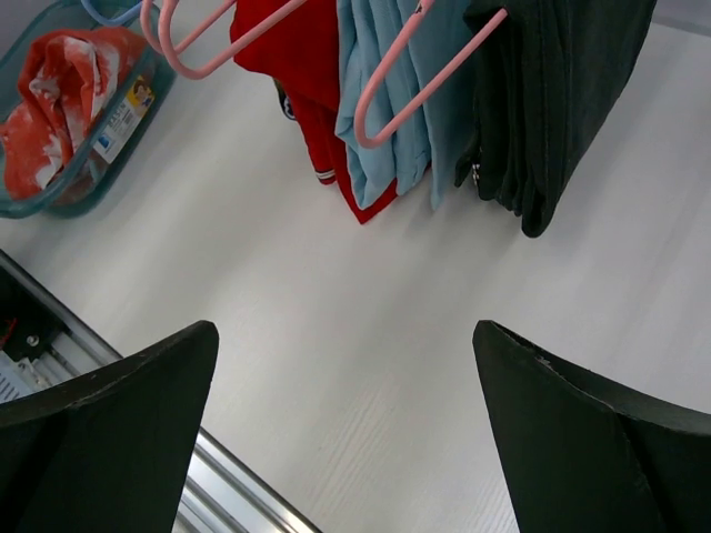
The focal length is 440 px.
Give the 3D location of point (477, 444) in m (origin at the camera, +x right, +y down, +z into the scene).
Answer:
(0.115, 0.164, 0.408)

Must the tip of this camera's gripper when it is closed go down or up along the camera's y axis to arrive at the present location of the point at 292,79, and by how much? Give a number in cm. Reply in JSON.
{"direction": "up", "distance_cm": 15.8}

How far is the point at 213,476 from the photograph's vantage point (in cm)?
44.5

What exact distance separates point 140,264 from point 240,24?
1.255 ft

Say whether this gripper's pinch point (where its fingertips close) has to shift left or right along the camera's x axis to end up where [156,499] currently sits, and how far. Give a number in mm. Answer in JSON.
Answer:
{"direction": "left", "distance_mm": 44}

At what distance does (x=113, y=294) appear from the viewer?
55.2 centimetres

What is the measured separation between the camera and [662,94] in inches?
19.62

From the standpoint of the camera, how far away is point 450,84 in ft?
1.150

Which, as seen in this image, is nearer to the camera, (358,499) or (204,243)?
(358,499)

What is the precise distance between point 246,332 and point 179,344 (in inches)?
15.37

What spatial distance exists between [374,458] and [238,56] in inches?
14.34

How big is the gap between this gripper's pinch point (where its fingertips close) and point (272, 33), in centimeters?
22.7

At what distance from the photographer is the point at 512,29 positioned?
22.9 cm

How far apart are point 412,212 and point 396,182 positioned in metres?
0.053

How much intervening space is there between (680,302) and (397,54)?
0.400 metres

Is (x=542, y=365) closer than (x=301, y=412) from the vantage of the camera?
Yes

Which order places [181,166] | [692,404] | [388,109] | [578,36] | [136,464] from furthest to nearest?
1. [181,166]
2. [692,404]
3. [388,109]
4. [578,36]
5. [136,464]

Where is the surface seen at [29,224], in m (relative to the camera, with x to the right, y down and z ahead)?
(-0.475, -0.066, 0.627)

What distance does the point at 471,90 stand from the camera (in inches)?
15.14

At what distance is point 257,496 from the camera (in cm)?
42.9

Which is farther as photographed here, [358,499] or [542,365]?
[358,499]

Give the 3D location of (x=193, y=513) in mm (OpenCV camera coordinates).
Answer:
(-164, 246, 436)

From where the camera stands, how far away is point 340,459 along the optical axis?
428 millimetres

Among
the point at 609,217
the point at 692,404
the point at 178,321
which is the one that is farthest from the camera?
the point at 178,321

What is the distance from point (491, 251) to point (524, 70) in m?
0.254

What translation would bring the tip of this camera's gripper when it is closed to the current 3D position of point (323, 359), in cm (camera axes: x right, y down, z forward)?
(-3.0, 7.5, 31.8)

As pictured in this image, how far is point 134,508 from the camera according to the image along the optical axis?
0.093m
